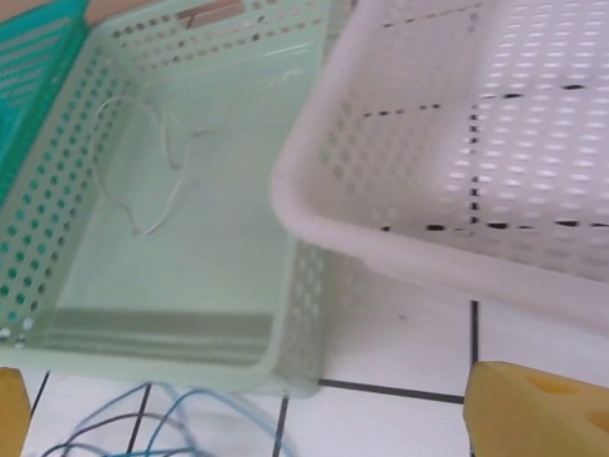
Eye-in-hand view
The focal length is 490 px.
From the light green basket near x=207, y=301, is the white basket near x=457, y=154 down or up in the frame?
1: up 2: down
1: up
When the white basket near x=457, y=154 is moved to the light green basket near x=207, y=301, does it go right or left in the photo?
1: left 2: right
1: left
